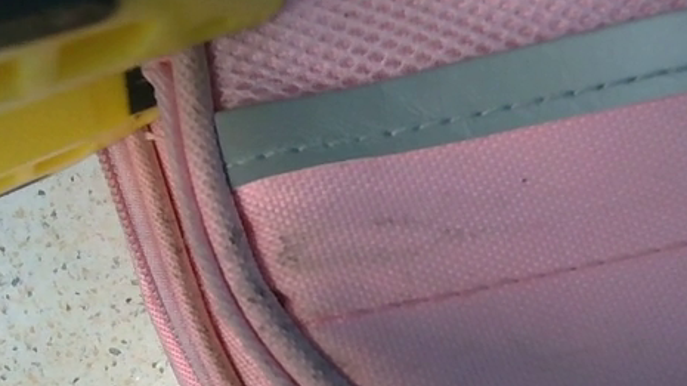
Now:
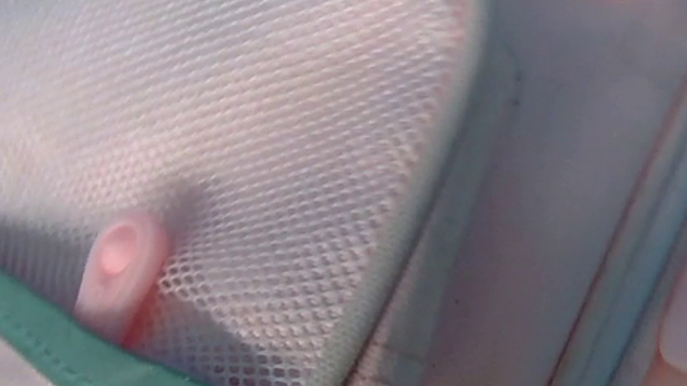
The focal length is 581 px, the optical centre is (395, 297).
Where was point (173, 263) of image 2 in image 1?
out of view
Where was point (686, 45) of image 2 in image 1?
out of view
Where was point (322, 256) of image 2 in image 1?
out of view
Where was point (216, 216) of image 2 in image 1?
out of view
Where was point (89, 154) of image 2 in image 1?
out of view
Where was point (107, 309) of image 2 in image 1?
out of view
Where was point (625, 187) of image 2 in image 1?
out of view
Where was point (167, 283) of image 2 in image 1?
out of view
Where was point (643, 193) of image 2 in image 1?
out of view
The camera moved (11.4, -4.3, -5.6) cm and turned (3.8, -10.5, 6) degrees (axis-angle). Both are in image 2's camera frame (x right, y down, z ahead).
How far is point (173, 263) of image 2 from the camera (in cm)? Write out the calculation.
In image 1: out of view, so can't triangulate
Estimated depth ≈ 9.1 cm
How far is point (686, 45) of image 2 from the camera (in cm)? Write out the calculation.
In image 1: out of view, so can't triangulate
Estimated depth ≈ 10.1 cm
